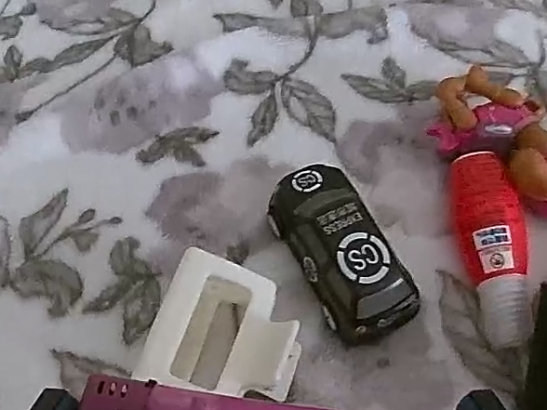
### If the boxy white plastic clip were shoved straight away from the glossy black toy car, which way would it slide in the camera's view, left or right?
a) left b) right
a

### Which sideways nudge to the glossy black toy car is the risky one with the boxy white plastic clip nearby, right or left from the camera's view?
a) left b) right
a

